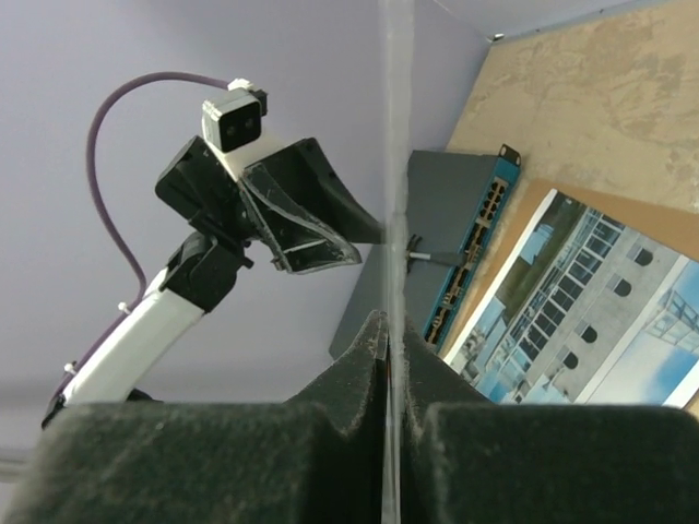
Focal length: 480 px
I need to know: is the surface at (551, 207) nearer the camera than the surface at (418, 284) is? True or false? true
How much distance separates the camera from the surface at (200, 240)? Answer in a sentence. I'd say 49.7 cm.
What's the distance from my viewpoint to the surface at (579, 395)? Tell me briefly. 46.6 cm from the camera.
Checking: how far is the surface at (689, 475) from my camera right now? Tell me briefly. 2.9 cm or so.
